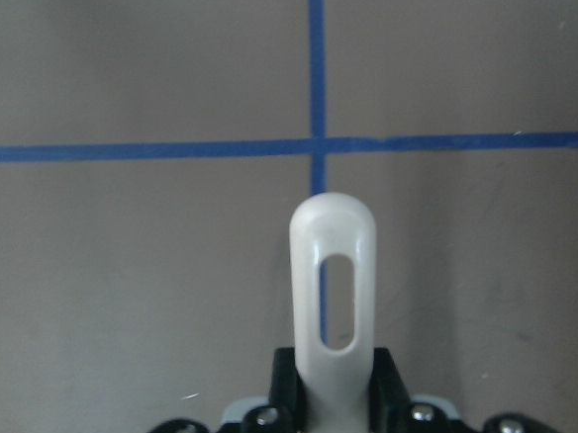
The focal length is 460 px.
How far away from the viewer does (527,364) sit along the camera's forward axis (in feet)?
0.940

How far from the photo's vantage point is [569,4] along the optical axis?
0.954 ft

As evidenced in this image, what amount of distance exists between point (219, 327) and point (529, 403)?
201 mm

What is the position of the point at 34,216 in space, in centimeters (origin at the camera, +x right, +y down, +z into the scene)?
(-15.8, 0.0, 28.8)

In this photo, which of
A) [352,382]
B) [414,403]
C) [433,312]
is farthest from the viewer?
[433,312]

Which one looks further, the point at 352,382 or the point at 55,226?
the point at 55,226

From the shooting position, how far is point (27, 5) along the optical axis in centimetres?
29.1

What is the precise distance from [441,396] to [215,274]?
161 millimetres

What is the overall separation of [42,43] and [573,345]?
0.386m

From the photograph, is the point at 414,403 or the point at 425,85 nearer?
the point at 414,403

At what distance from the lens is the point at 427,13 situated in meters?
0.291

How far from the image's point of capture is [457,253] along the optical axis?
0.944 feet

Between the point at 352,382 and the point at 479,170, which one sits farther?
the point at 479,170

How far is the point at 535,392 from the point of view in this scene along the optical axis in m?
0.286

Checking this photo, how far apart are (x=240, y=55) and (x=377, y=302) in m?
0.178

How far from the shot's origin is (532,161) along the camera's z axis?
11.38 inches

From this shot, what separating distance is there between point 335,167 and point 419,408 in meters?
0.191

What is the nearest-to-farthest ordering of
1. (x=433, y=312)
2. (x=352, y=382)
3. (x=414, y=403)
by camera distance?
(x=414, y=403), (x=352, y=382), (x=433, y=312)

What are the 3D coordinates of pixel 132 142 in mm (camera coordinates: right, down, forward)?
(-98, -46, 289)

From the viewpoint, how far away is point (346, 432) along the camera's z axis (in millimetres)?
143

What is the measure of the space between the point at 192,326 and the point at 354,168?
141 mm

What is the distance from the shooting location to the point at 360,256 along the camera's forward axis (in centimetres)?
14.1

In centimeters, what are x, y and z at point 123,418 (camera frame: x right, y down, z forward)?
(-10.2, 12.4, 28.5)
